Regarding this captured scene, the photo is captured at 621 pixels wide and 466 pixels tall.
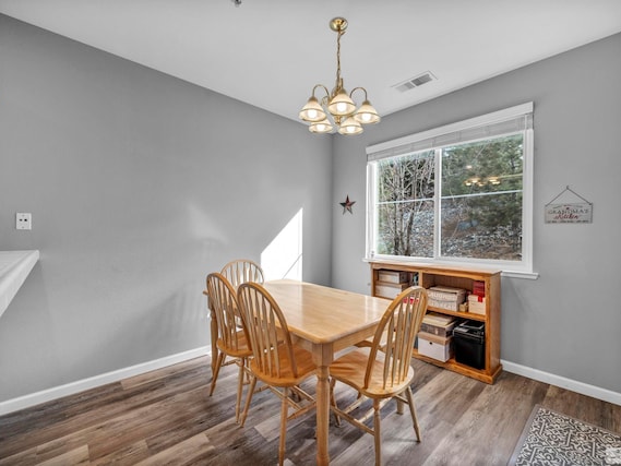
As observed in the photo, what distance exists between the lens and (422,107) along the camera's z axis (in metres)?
3.19

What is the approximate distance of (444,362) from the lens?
8.60 ft

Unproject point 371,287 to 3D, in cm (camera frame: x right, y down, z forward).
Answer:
(69, 61, 322)

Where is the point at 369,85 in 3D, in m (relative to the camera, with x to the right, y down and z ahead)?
(0.59, -1.46, 2.88)

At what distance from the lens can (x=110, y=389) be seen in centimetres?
240

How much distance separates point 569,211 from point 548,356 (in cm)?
120

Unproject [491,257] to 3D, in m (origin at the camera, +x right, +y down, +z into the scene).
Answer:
(1.73, 0.23, 2.71)

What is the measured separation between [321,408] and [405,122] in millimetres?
3074

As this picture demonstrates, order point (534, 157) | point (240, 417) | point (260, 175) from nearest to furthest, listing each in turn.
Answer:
1. point (240, 417)
2. point (534, 157)
3. point (260, 175)

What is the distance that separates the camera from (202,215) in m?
3.01

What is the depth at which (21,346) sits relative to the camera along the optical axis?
2.16 metres

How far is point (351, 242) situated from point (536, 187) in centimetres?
216

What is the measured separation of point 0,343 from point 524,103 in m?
4.41

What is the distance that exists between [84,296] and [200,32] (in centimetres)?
221

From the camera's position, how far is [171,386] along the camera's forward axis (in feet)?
7.95

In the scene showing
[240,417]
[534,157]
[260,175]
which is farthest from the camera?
[260,175]

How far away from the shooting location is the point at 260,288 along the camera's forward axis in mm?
1516

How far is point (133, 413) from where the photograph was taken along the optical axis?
2084 mm

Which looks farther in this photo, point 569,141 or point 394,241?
point 394,241

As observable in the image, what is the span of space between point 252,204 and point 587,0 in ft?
10.2

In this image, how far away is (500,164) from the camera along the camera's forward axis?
266 cm

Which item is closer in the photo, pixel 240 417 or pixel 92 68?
pixel 240 417

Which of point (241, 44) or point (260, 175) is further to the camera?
point (260, 175)
